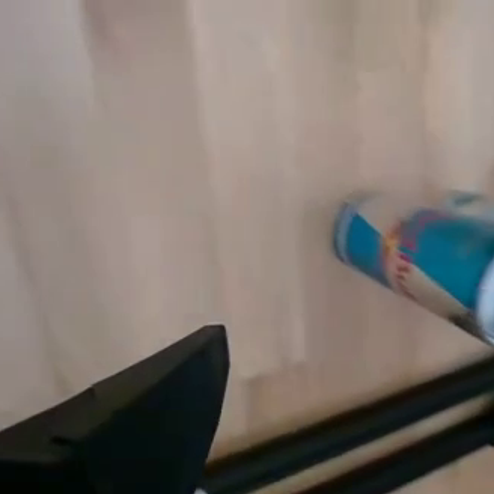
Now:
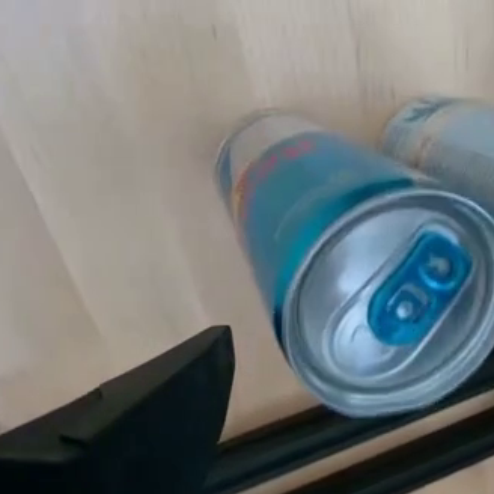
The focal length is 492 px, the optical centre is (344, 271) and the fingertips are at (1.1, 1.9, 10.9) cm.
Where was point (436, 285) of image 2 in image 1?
out of view
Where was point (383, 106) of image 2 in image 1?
[433, 196]
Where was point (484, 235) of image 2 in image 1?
out of view
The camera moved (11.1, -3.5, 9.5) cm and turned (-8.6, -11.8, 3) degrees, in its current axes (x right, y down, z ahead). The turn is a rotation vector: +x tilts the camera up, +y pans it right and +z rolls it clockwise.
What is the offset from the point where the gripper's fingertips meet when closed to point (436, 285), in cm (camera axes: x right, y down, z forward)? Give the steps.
Match in image 1: out of view, so can't triangulate
Estimated depth ≈ 10.5 cm
Right of the camera = (x − centre x) × depth ÷ focal length = (436 − 344) × 10.5 ÷ 492 = 2.0 cm
Down from the camera = (y − centre y) × depth ÷ focal length = (285 − 271) × 10.5 ÷ 492 = 0.3 cm
Offset = (right, down, depth) − fingertips = (2.0, 0.3, 10.5) − (1.1, 1.9, 10.9) = (0.9, -1.6, -0.4) cm
Between the fingers? maybe
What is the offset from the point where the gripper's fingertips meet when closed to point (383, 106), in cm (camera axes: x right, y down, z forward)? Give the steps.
Match in image 1: (433, 196)
Lens distortion: small
Without the rotation = (433, 196) rotated by (8.6, 11.8, -3) degrees = (542, 103)
Disparity in x = 542 − 383 = 159 px
Pixels from centre = 542 − 344 = 198 px
Depth = (focal length × move right − pixels from centre × move ahead) ÷ disparity = (492 × 11.1 − 198 × 9.5) ÷ 159 = (5461.2 − 1881) ÷ 159 = 3580.2 ÷ 159 = 22.5 cm
Right of the camera = (x − centre x) × depth ÷ focal length = (383 − 344) × 22.5 ÷ 492 = 1.8 cm
Down from the camera = (y − centre y) × depth ÷ focal length = (106 − 271) × 22.5 ÷ 492 = -7.5 cm
Offset = (right, down, depth) − fingertips = (1.8, -7.5, 22.5) − (1.1, 1.9, 10.9) = (0.7, -9.4, 11.6) cm
Between the fingers? no
